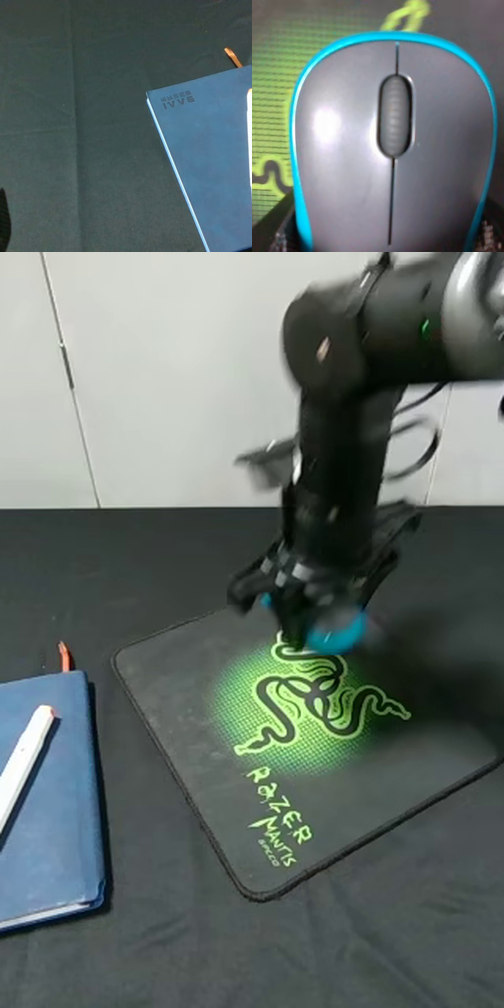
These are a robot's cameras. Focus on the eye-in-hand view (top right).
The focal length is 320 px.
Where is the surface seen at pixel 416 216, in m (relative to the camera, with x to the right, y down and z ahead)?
(0.012, 0.028, 0.098)

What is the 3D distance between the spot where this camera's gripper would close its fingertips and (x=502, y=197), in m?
0.12

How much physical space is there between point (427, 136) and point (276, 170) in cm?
12.3

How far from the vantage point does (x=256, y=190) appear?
0.19 meters

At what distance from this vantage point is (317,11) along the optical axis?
167mm

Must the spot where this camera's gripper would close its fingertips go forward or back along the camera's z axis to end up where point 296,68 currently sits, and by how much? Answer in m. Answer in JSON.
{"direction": "forward", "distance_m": 0.054}

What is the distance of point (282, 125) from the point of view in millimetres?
182

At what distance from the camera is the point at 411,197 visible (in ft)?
0.32

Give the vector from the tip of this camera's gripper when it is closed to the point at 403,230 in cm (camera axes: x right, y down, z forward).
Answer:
(0.7, 0.1, -2.2)

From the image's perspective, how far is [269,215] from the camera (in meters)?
0.11

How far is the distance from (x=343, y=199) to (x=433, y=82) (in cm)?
4.5

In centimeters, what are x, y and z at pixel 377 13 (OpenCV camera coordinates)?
(0.0, -5.9, 16.9)

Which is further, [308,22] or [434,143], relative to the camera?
[308,22]

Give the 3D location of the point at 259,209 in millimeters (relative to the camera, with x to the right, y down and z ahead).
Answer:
(-75, 52, 198)

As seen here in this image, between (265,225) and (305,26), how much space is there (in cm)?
10.8

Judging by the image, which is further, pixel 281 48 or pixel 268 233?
pixel 281 48

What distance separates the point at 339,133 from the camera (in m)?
0.10

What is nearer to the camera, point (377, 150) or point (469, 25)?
point (377, 150)

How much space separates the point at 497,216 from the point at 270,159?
0.13 m

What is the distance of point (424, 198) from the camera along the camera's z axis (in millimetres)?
97

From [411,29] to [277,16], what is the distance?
71 millimetres

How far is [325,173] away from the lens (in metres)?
0.10

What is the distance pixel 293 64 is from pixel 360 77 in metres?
0.09

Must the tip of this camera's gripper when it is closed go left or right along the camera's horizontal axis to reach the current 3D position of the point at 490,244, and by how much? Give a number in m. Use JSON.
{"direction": "right", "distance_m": 0.036}

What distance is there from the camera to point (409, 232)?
9.8cm
